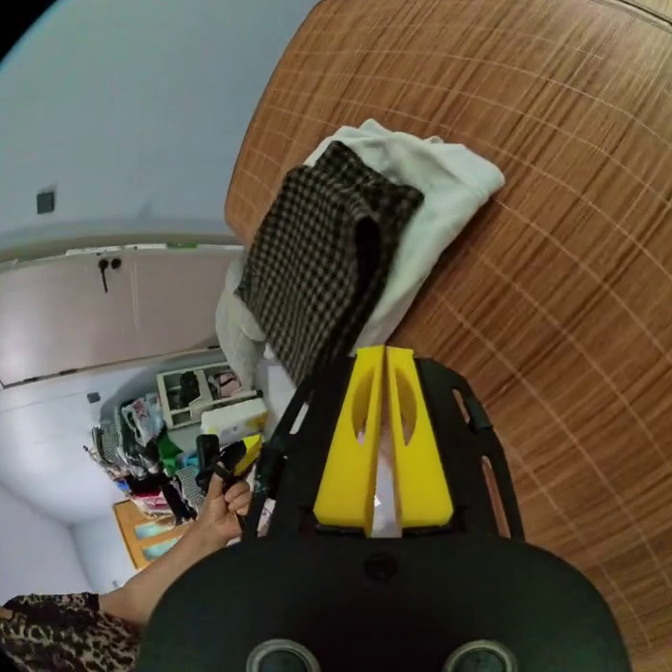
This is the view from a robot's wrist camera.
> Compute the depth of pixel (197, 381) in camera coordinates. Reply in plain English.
Pixel (197, 381) sits about 2013 millimeters away.
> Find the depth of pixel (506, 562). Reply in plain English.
I'd say 34 millimeters.
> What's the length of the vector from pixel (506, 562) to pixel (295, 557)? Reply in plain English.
That's roughly 44 millimeters.
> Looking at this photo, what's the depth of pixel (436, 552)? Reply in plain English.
40 millimeters, roughly.
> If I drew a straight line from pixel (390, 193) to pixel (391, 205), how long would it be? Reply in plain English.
About 16 millimeters apart.
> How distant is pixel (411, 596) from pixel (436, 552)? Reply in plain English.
My estimate is 11 millimeters.
